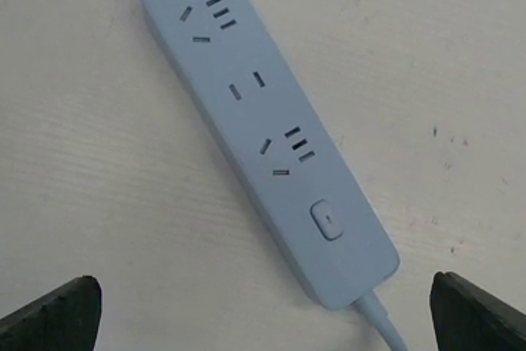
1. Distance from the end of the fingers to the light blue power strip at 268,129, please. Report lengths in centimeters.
11.8 centimeters.
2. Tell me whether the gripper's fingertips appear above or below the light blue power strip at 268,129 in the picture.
Below.
